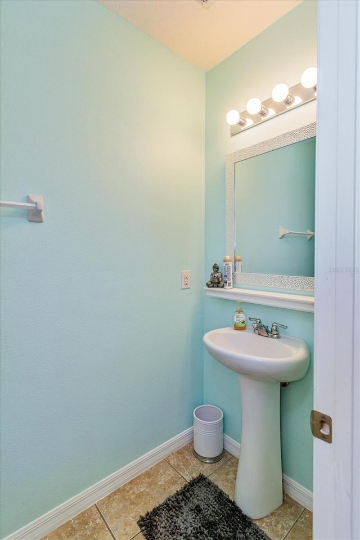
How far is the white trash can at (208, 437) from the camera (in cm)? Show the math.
Endpoints: (207, 404), (207, 463)
Actual span ≈ 36.7 cm
Apparent span = 463 - 404 = 59 px
Focal length ≈ 250 px
Depth = focal length * actual span / apparent span = 250 * 36.7 / 59 = 155.5 cm
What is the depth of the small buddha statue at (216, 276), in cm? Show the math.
Endpoints: (215, 263), (214, 287)
Actual span ≈ 16.2 cm
Apparent span = sqrt((215 - 214)^2 + (287 - 263)^2) = 24 px
Depth = focal length * actual span / apparent span = 250 * 16.2 / 24 = 168.8 cm
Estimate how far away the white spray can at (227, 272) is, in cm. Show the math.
Endpoints: (227, 255), (228, 288)
Actual span ≈ 21.0 cm
Apparent span = sqrt((228 - 227)^2 + (288 - 255)^2) = 33 px
Depth = focal length * actual span / apparent span = 250 * 21.0 / 33 = 159.1 cm
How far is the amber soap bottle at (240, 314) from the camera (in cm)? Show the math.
Endpoints: (239, 302), (239, 330)
Actual span ≈ 17.2 cm
Apparent span = 330 - 302 = 28 px
Depth = focal length * actual span / apparent span = 250 * 17.2 / 28 = 153.6 cm
